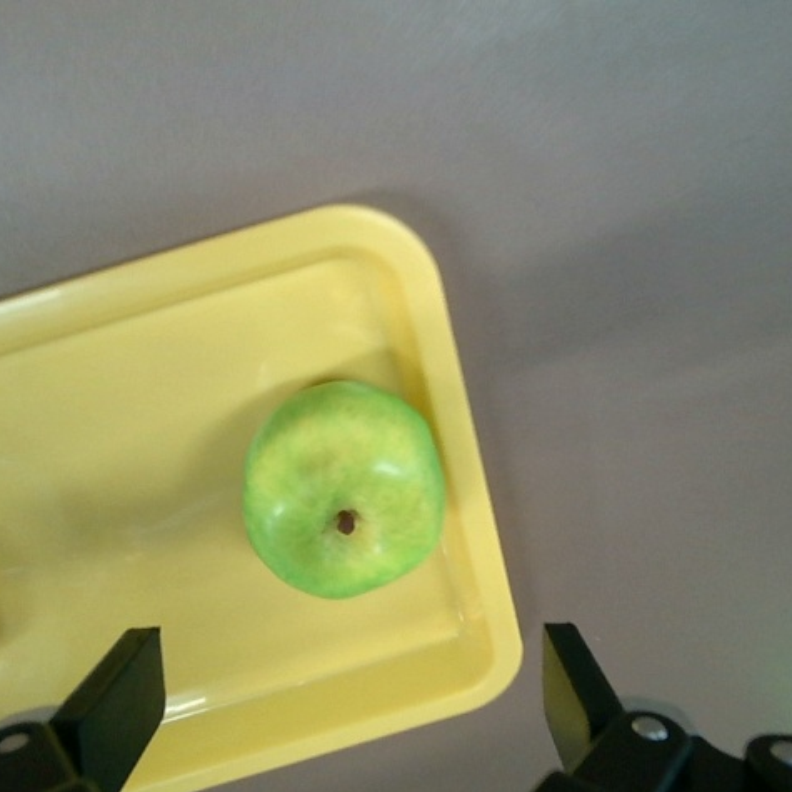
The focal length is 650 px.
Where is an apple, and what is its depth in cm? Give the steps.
Pixel: (344, 489)
Opposite edges: (311, 388), (371, 589)
Apparent span = sqrt((371 - 311)^2 + (589 - 388)^2) = 210 px
Physical span ≈ 7.9 cm
Distance from the camera = focal length * physical span / apparent span = 650 * 7.9 / 210 = 24.5 cm
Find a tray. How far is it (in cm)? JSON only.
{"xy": [109, 382], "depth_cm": 26.4}
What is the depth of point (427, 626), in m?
0.342
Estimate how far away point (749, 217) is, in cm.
27.4
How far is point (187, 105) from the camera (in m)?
0.230
